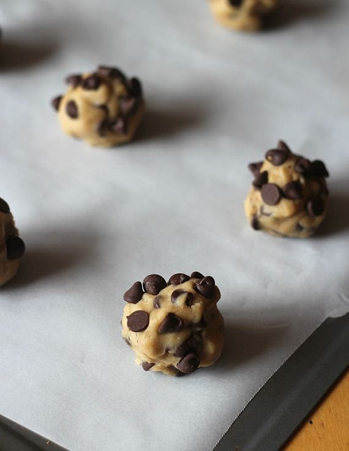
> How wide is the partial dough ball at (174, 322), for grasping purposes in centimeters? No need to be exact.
4cm
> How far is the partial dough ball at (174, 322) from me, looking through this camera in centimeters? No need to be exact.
33cm
